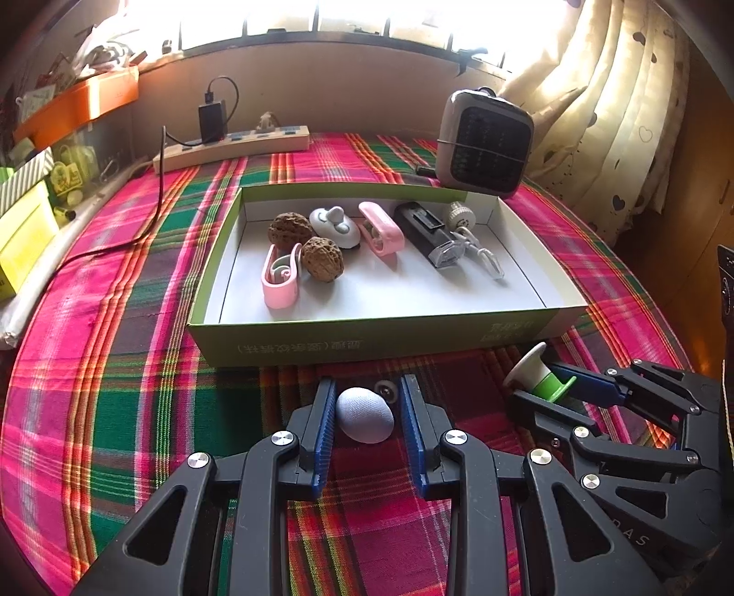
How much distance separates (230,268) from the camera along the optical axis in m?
0.178

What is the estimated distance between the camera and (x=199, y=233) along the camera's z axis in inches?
8.30

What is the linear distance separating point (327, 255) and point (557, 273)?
17.0 cm

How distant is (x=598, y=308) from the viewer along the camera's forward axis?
212 mm

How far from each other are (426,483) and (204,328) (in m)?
0.105

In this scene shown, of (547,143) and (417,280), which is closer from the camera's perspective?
(417,280)

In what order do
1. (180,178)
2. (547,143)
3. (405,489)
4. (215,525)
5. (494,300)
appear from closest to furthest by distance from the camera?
(215,525), (405,489), (494,300), (180,178), (547,143)

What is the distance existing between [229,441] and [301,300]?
0.093m

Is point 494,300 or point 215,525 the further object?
point 494,300

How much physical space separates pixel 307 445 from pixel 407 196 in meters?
0.216

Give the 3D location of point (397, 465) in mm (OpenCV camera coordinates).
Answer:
(14, 71, 117)

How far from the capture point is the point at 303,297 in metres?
0.174

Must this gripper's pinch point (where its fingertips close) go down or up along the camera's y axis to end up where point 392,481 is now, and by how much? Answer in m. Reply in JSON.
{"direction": "down", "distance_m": 0.042}

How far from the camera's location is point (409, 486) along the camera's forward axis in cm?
11.0

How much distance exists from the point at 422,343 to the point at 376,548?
0.103 metres

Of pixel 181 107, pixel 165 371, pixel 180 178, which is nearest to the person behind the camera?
pixel 165 371

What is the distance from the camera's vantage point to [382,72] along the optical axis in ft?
1.336

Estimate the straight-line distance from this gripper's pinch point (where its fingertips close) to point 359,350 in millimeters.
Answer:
18

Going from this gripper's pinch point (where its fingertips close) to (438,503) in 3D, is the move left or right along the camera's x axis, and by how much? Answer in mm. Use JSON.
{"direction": "right", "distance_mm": 33}

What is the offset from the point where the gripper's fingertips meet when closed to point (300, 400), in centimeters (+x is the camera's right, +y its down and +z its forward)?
(-3.3, 0.9, 0.2)

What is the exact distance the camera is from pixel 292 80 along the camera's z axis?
393 mm

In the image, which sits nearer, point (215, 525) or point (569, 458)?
point (215, 525)

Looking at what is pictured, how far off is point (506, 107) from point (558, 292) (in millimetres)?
226

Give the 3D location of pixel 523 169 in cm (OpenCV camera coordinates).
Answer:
(19.7, -17.9, 28.4)

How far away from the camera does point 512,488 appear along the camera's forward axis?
0.062 m

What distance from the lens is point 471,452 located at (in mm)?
70

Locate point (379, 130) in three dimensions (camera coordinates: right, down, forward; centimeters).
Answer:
(2.6, -37.7, 50.0)
